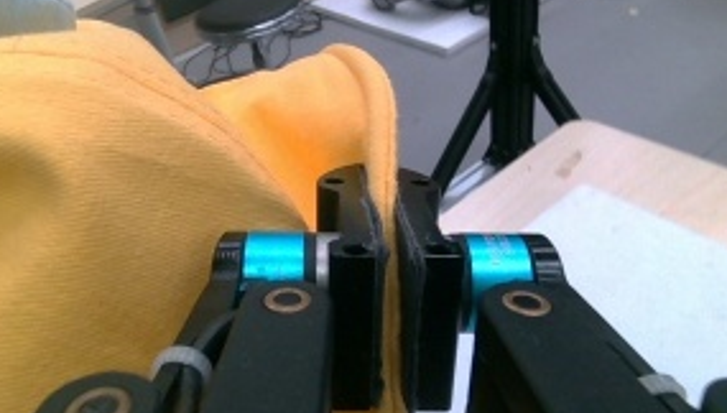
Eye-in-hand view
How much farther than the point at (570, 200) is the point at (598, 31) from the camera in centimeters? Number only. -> 155
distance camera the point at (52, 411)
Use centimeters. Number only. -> 5
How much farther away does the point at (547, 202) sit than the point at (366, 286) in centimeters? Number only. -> 42
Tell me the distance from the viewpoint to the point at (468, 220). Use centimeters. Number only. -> 50
